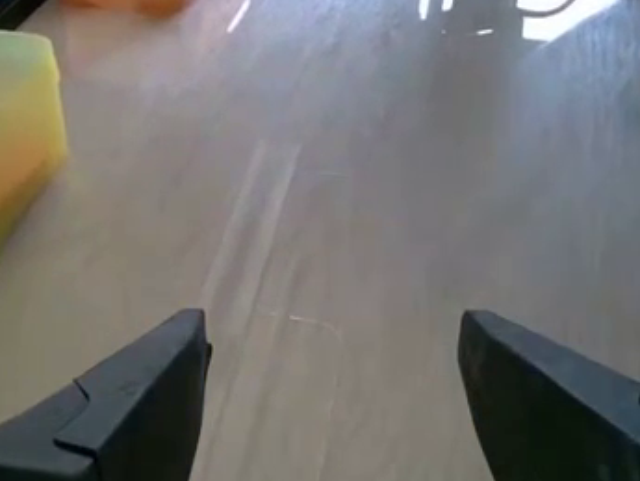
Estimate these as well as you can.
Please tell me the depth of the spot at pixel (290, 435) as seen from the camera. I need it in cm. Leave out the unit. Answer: 24.5
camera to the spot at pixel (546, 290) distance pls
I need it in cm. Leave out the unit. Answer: 30.1
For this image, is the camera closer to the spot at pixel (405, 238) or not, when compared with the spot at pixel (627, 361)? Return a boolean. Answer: False
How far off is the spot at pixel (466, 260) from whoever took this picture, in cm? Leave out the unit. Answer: 31.2
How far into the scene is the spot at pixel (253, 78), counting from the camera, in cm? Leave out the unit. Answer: 41.1
